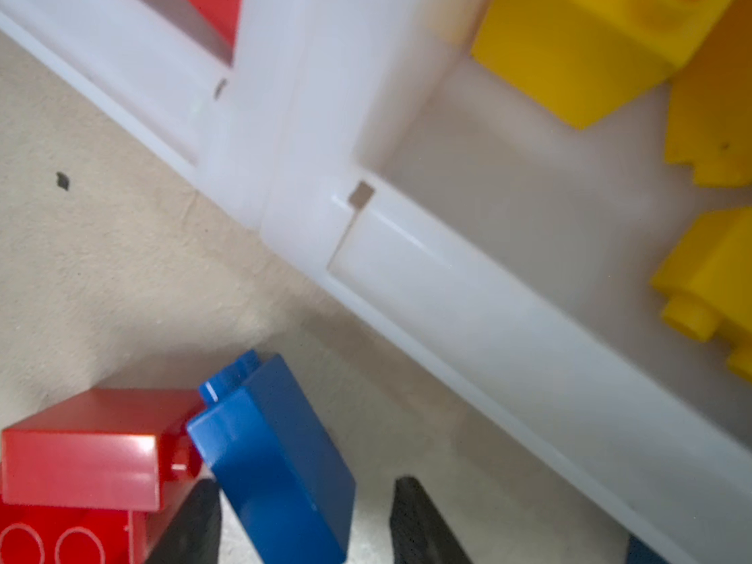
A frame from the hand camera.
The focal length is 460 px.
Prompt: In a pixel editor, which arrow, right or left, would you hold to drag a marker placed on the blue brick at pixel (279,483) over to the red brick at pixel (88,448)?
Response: left

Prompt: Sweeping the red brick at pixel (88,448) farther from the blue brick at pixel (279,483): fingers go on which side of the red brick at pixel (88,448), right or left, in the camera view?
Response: right

